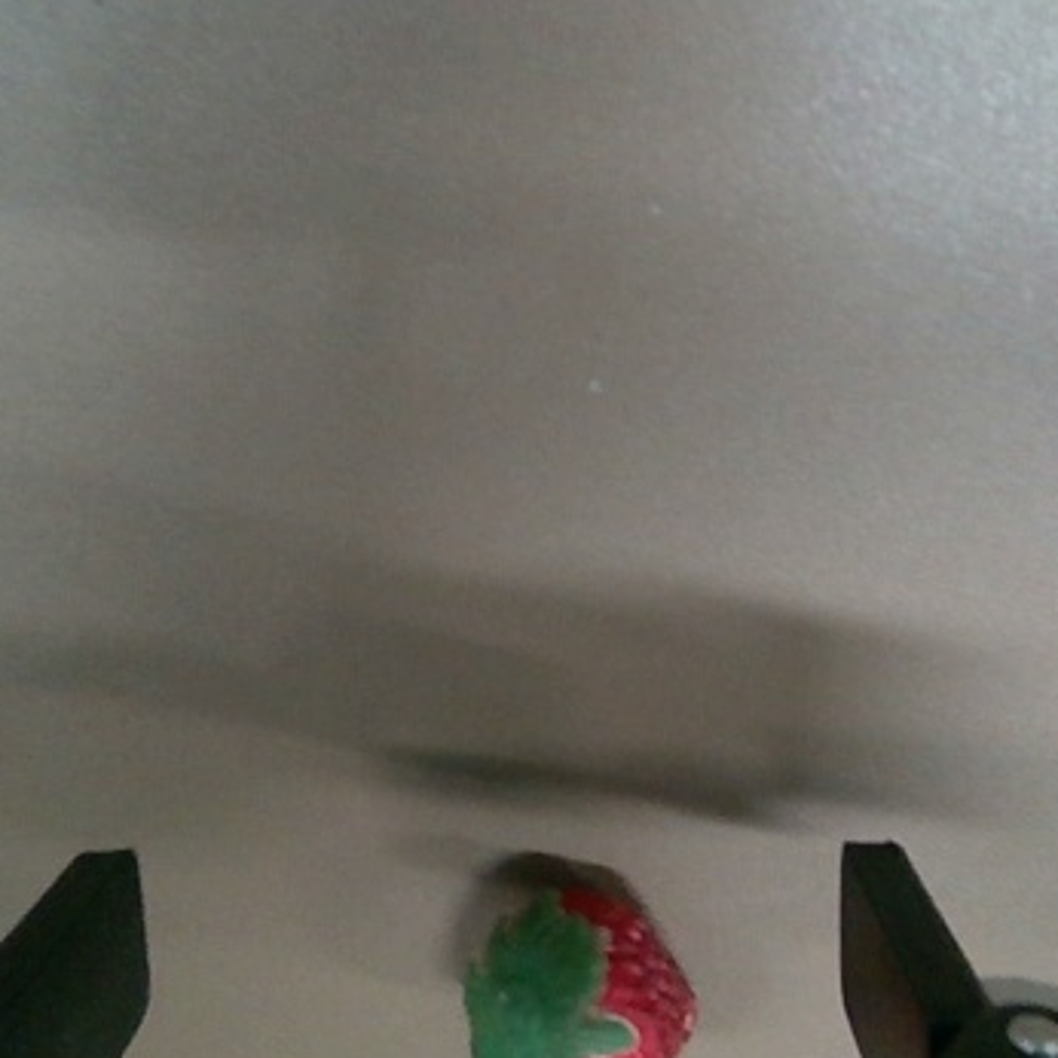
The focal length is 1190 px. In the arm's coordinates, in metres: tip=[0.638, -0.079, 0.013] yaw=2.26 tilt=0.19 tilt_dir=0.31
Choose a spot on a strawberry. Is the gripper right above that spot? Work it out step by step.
Strawberry: at (576, 989)
Going straight down, the gripper lands at: (511, 793)
Offset right in the image ≈ 0.011 m
Offset up in the image ≈ -0.018 m
Image right, in the arm's axes = (cos(yaw), sin(yaw)) = (cos(2.26), sin(2.26)) = (-0.636, 0.772)
Image up, in the arm's axes = (-sin(yaw), cos(yaw)) = (-0.772, -0.636)
Move = offset right × image right + offset up × image up = 0.011 × (-0.636, 0.772) + (-0.018) × (-0.772, -0.636) = (0.007, 0.020) m
Target = tip + move = (0.638, -0.079) + (0.007, 0.020) = (0.645, -0.059) m
Distance to move = √(0.007² + 0.020²) = 0.021 m
Lined up (within 0.02 m)? 0.021 ≥ 0.02, so no
